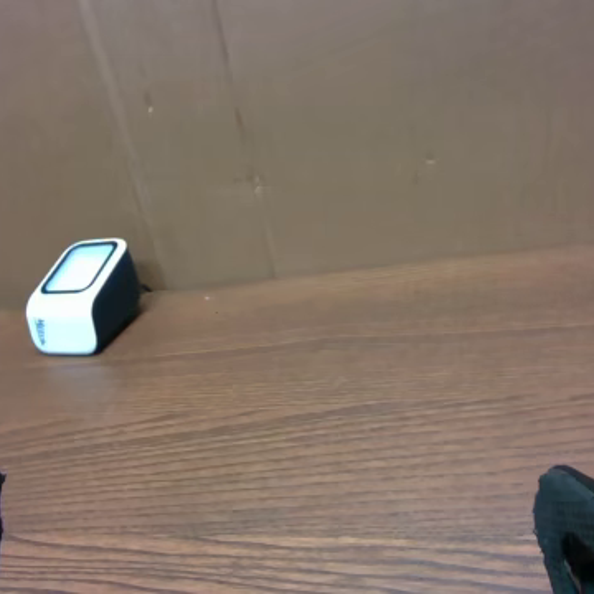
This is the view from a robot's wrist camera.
* **width (the white barcode scanner @ column 81, row 307):** 114 millimeters
